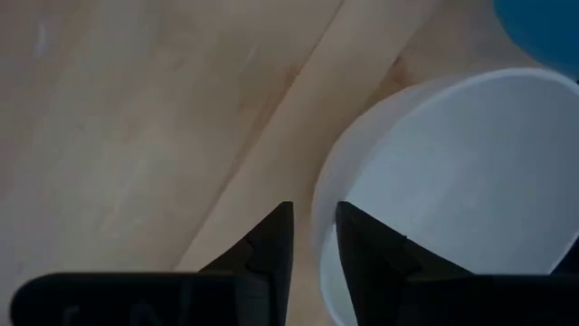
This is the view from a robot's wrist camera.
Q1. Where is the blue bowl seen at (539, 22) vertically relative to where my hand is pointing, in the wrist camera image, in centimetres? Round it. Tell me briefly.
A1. Move 7 cm up.

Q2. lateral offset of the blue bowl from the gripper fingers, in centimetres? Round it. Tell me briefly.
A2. Just about 12 cm right.

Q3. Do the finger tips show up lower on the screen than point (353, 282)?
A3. No.

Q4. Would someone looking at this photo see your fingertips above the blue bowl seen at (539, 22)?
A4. No.

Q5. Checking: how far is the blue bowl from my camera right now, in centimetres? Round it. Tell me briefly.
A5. Its depth is about 15 cm.

